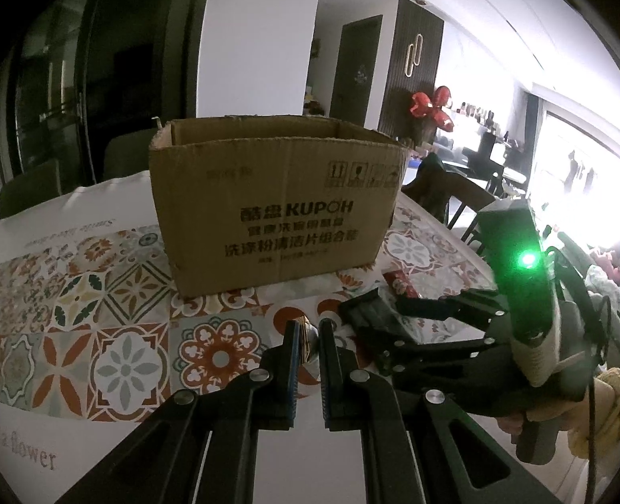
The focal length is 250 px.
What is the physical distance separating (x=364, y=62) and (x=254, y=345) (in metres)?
3.208

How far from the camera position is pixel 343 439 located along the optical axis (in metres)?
0.137

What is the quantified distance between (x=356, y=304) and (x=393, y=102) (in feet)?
8.626

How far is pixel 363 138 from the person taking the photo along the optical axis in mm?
280

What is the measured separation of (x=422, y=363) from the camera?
119mm

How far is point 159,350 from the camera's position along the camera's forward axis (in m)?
0.173

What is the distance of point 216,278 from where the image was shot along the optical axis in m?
0.219

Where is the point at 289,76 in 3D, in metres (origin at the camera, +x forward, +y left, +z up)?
(1.106, 0.112, 0.973)

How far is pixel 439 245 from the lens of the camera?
1.211ft

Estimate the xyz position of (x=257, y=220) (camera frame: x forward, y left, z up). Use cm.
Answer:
(19.8, 4.3, 2.6)

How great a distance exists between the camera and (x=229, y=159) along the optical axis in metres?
0.156

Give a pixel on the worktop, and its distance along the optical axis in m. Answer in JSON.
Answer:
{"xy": [124, 355], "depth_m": 0.159}

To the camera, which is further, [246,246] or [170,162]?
[246,246]

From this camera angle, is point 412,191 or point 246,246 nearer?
point 246,246

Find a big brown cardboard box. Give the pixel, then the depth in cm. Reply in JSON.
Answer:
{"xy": [272, 203], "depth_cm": 19.3}

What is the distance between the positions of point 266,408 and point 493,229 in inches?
4.39

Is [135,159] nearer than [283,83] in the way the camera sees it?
Yes

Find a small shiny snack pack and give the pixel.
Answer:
(310, 341)

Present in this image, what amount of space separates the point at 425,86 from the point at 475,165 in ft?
5.102

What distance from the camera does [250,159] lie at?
16.3cm
